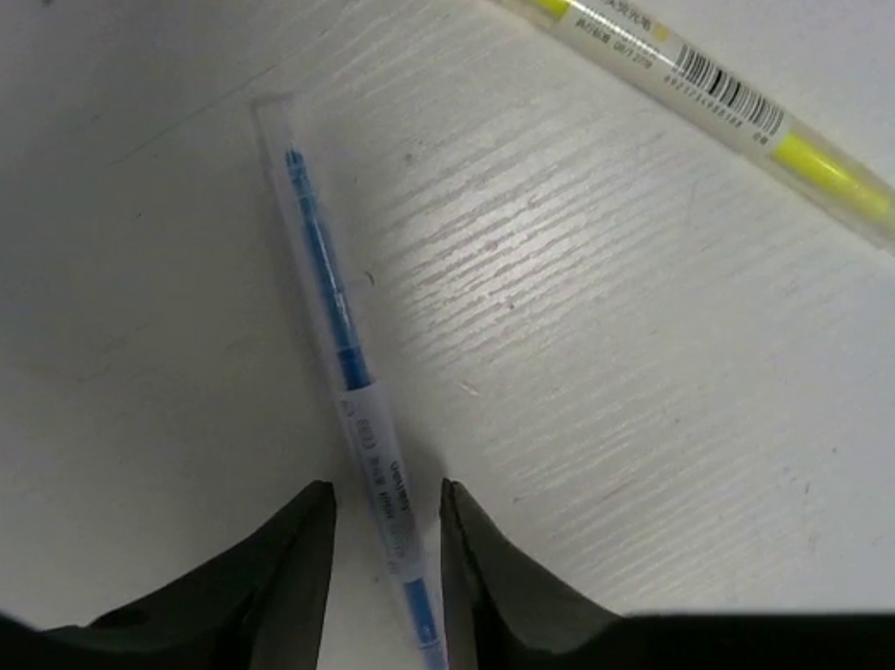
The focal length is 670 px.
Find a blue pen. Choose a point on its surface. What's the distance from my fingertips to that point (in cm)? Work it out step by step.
Where the fingertips would meet: pixel (385, 494), depth ≈ 14.9 cm
Blue pen: pixel (362, 400), depth ≈ 14.1 cm
Forward = object depth - fingertip depth = 14.1 - 14.9 = -0.8 cm
Right of the fingertips ≈ -0.4 cm
Down from the fingertips ≈ -2.1 cm
Distance = sqrt(forward^2 + right^2 + down^2) = sqrt((-0.8)^2 + (-0.4)^2 + (-2.1)^2) = 2.3 cm
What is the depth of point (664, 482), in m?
0.161
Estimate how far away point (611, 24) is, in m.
0.117
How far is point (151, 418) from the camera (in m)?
0.138
